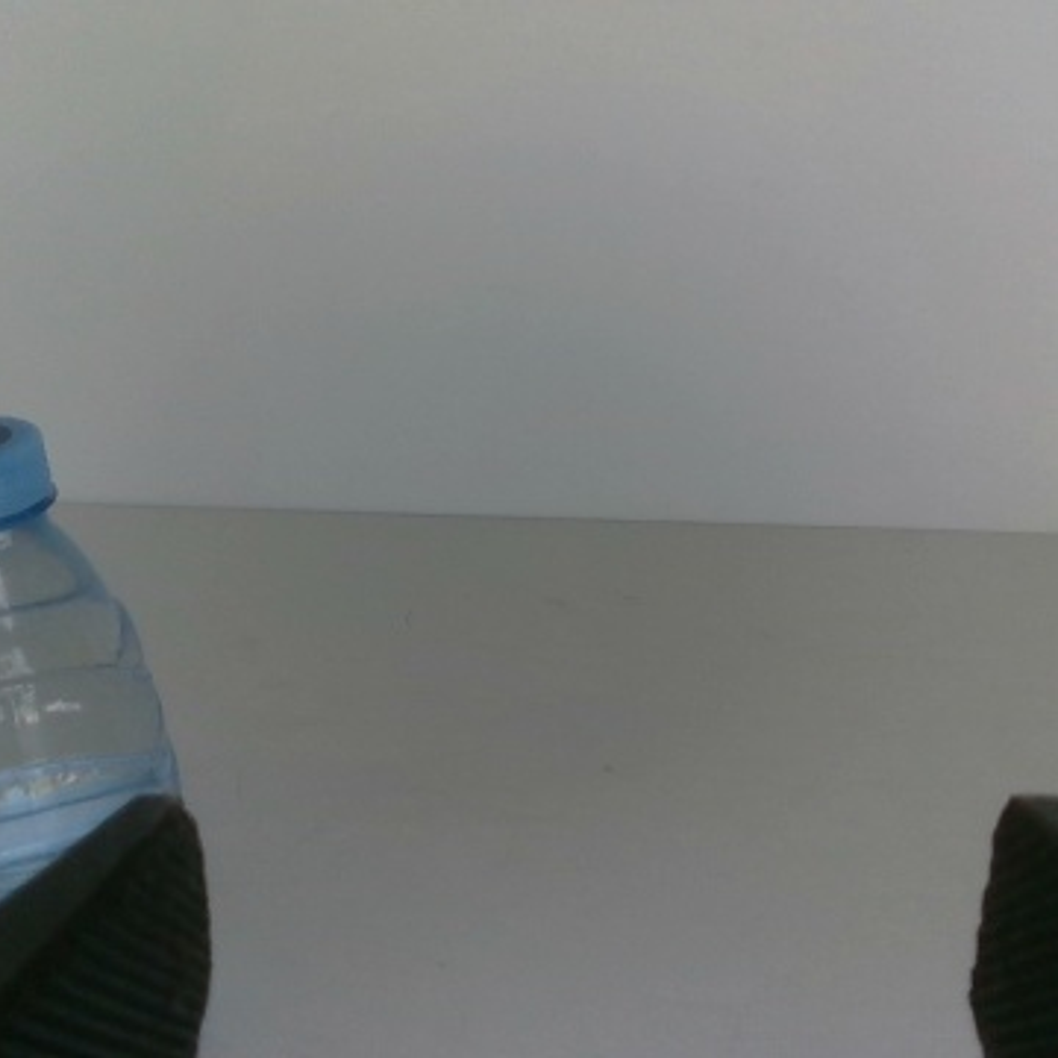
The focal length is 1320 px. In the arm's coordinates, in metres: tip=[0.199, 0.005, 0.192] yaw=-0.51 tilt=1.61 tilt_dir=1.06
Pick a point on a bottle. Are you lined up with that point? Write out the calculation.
Bottle: at (22, 739)
Where the gripper would land if lowered vertically: below the picture
Error right in the picture: about -0.121 m
Error up in the picture: about 0.160 m
Picture right, in the arm's axes = (cos(yaw), sin(yaw)) = (cos(-0.51), sin(-0.51)) = (0.873, -0.488)
Picture up, in the arm's axes = (-sin(yaw), cos(yaw)) = (0.488, 0.873)
Move = error right * picture right + error up * picture up = -0.121 * (0.873, -0.488) + 0.160 * (0.488, 0.873) = (-0.028, 0.199) m
Goal = tip + move = (0.199, 0.005) + (-0.028, 0.199) = (0.171, 0.204) m
Distance to move = sqrt((-0.028)^2 + 0.199^2) = 0.201 m
Lined up (within 0.02 m)? 0.201 >= 0.02, so no
